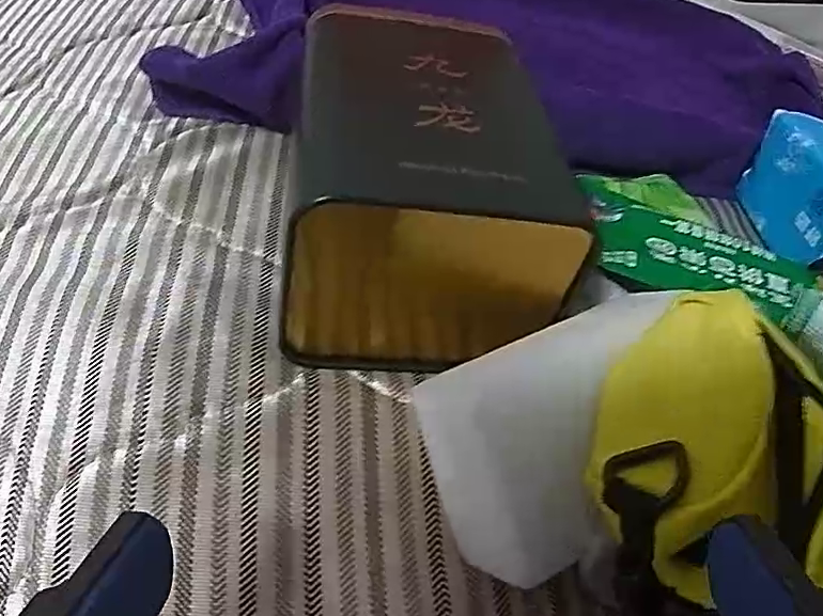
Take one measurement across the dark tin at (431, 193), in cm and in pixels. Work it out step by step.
Real size ~ 7.7 cm
Edge pixels: (288, 185), (587, 202)
Apparent size = sqrt((587 - 288)**2 + (202 - 185)**2) = 299 px
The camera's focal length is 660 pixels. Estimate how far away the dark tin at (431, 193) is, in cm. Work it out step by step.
Distance = focal length * real size / apparent size = 660 * 7.7 / 299 = 17.0 cm
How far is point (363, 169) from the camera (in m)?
0.155
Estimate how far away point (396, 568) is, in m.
0.160
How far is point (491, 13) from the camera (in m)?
0.388
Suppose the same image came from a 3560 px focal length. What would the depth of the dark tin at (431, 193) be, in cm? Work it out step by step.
Distance = focal length * real size / apparent size = 3560 * 7.7 / 299 = 91.7 cm
